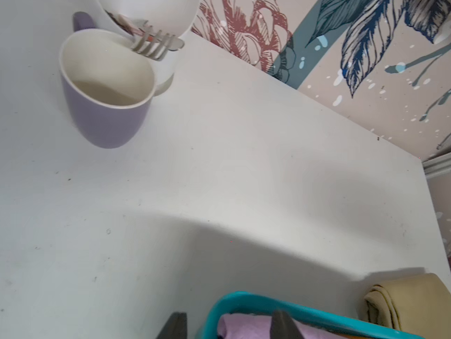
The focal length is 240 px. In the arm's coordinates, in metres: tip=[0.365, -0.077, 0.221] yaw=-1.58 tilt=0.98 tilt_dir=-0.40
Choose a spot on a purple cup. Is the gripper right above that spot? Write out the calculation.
Purple cup: at (107, 75)
Spot straight below the gripper: (140, 303)
Offset right in the image ≈ -0.076 m
Offset up in the image ≈ 0.219 m
Image right, in the arm's axes = (cos(yaw), sin(yaw)) = (cos(-1.58), sin(-1.58)) = (-0.009, -1.000)
Image up, in the arm's axes = (-sin(yaw), cos(yaw)) = (1.000, -0.009)
Move = offset right × image right + offset up × image up = -0.076 × (-0.009, -1.000) + 0.219 × (1.000, -0.009) = (0.220, 0.074) m
Target = tip + move = (0.365, -0.077) + (0.220, 0.074) = (0.585, -0.003) m
Length of the move = √(0.220² + 0.074²) = 0.232 m
Lined up (within 0.02 m)? 0.232 ≥ 0.02, so no
